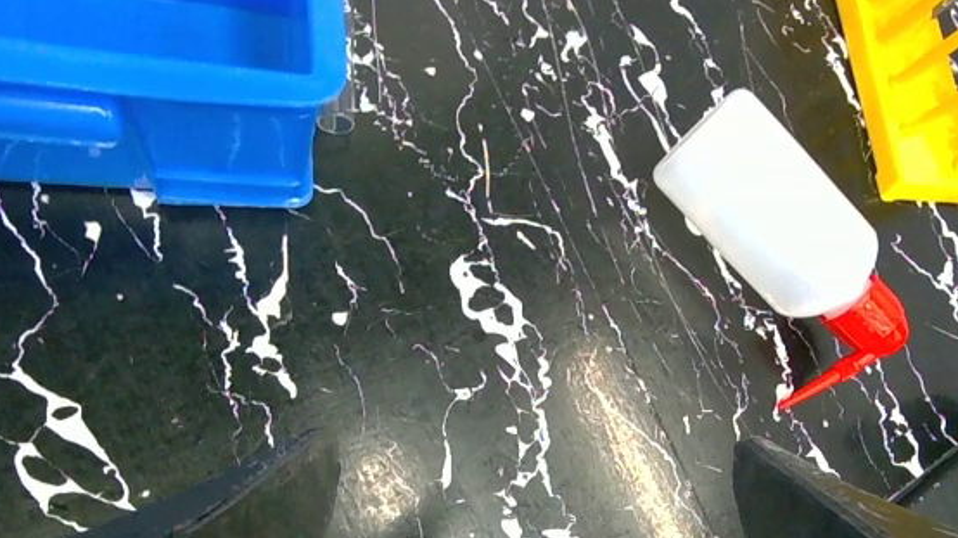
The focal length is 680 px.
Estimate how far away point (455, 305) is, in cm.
28.8
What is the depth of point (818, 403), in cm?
35.4
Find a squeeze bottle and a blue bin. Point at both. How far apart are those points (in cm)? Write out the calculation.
Squeeze bottle: at (739, 175), depth ≈ 30.0 cm
Blue bin: at (166, 68), depth ≈ 18.0 cm
Gap in the image plane ≈ 18.8 cm
Depth gap = 30.0 − 18.0 = 12.0 cm
Total distance = √(gap in the image plane² + depth gap²) = √(18.8² + 12.0²) = 22.3 cm
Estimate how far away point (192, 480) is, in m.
0.235
